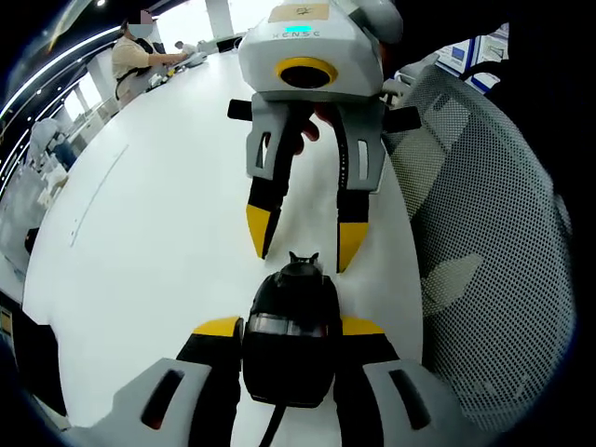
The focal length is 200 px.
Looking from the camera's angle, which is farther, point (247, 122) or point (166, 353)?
point (247, 122)

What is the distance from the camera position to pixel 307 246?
0.608 feet

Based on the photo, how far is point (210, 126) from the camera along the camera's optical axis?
0.321 m

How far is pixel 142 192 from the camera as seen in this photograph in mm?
245

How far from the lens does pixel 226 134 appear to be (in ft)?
0.971

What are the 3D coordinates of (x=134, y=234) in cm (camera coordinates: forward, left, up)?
(20.5, 21.8, -1.2)

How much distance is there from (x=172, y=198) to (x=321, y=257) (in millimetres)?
207

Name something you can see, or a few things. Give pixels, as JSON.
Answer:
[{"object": "grey mesh chair", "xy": [485, 214]}]

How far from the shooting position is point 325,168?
0.237 meters

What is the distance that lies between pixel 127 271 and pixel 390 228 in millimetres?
317

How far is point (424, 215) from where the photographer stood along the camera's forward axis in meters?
0.198

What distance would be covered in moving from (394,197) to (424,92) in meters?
0.172

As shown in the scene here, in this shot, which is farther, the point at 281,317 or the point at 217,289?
the point at 217,289

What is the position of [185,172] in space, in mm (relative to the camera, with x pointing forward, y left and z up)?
(254, 160, 78)

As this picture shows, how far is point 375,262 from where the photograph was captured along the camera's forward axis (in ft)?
0.566

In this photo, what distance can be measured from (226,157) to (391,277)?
10.17 inches

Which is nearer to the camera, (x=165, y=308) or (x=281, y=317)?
(x=281, y=317)

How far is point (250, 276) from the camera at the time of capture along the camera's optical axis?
6.82 inches
